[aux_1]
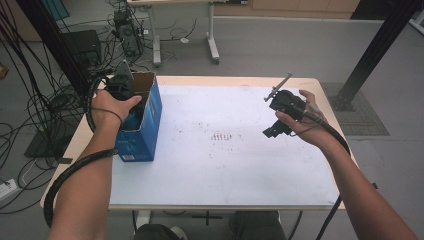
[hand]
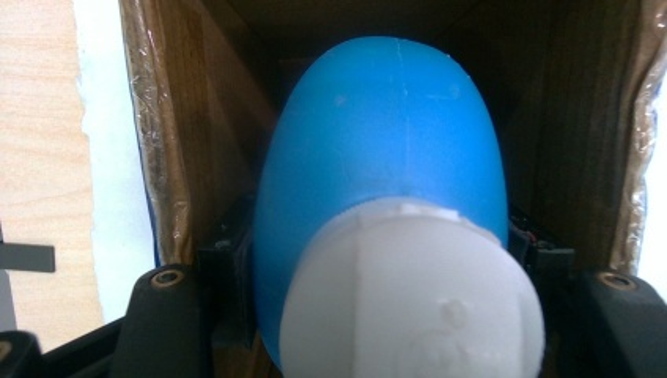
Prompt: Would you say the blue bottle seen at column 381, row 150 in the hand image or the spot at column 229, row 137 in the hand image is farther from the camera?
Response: spot at column 229, row 137 in the hand image

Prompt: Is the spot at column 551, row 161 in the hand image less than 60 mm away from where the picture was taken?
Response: no

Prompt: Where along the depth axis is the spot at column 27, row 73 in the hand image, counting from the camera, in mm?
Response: 241

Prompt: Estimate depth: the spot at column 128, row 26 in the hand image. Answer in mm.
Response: 63

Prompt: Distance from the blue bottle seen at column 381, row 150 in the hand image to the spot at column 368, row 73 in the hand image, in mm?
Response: 16

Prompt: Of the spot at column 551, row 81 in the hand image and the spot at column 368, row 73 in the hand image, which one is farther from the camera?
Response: spot at column 551, row 81 in the hand image

